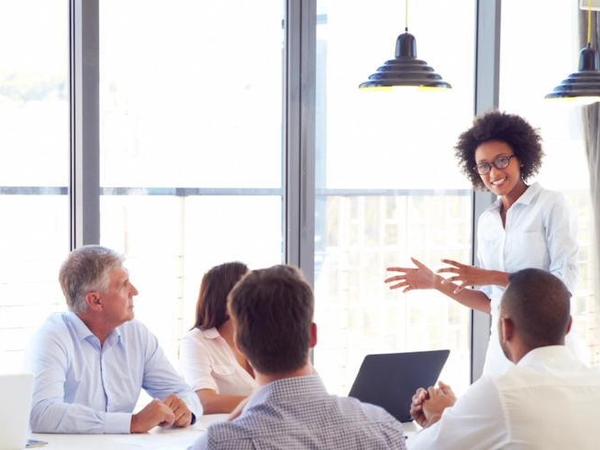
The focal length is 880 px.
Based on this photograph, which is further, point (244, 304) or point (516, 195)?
point (516, 195)

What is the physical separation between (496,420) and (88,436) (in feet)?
3.46

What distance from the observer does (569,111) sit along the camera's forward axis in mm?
4829

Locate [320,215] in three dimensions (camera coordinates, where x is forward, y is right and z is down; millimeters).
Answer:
(4189, 96, -45)

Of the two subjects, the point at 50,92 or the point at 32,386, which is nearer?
the point at 32,386

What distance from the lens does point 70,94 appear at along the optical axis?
11.4 ft

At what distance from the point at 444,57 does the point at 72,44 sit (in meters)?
1.99

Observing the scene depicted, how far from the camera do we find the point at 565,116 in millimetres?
4847

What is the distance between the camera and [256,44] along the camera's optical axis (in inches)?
157

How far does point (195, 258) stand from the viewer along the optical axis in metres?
3.90

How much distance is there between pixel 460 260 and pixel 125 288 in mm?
2411

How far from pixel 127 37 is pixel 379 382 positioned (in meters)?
1.93

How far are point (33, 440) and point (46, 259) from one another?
1367 mm

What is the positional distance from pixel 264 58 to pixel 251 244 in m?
0.85

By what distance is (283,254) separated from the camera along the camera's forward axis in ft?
13.5

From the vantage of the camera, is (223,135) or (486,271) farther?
(223,135)

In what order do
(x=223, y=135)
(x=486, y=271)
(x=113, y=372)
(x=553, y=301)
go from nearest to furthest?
1. (x=553, y=301)
2. (x=113, y=372)
3. (x=486, y=271)
4. (x=223, y=135)

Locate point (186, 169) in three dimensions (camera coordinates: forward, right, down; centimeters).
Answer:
(384, -50, -24)

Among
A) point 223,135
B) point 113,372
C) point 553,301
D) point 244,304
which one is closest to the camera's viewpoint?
point 244,304

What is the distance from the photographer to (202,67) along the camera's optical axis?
3852 millimetres

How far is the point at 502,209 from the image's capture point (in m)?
3.58

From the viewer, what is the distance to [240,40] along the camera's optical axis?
12.9 feet

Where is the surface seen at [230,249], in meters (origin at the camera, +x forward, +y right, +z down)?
(3.99, -0.32, 0.11)
